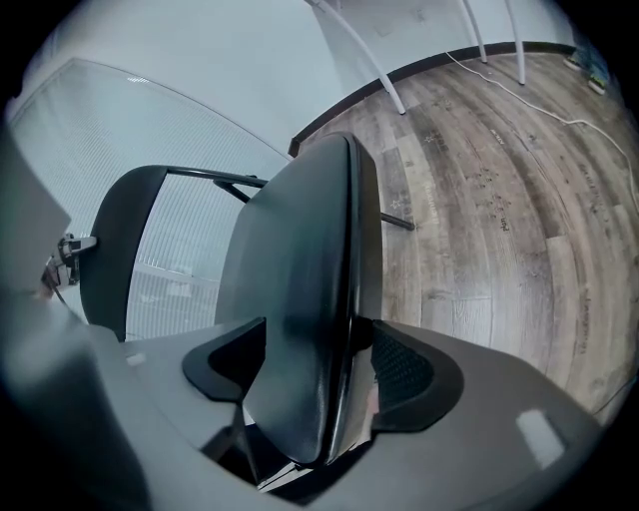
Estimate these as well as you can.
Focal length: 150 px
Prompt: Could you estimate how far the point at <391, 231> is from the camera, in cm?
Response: 45.0

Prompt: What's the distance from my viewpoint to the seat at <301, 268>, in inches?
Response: 4.6

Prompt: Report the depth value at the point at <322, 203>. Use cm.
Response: 12.1

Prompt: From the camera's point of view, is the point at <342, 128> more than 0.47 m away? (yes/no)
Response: yes

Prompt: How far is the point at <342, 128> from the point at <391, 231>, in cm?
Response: 79.7

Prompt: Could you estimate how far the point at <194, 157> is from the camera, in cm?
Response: 61.8

